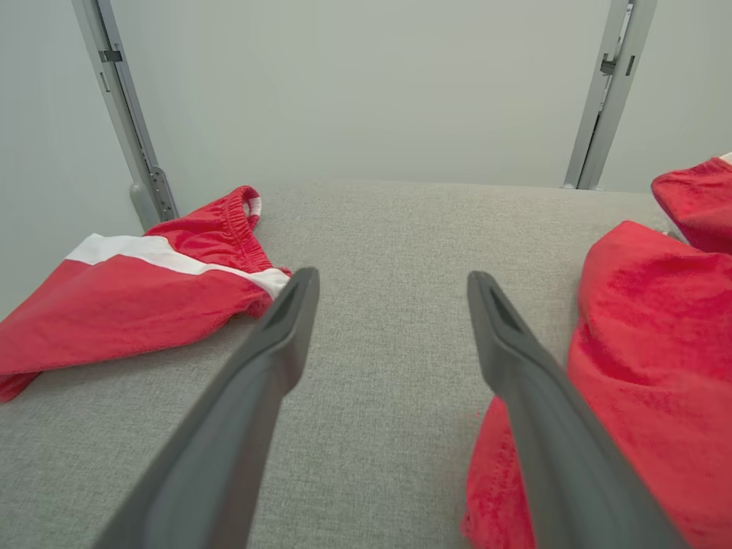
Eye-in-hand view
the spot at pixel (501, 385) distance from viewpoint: 8 cm
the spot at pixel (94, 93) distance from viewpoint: 67 cm
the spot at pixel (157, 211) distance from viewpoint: 86 cm
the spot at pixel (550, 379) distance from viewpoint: 7 cm
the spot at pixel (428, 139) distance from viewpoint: 79 cm
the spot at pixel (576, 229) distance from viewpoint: 36 cm
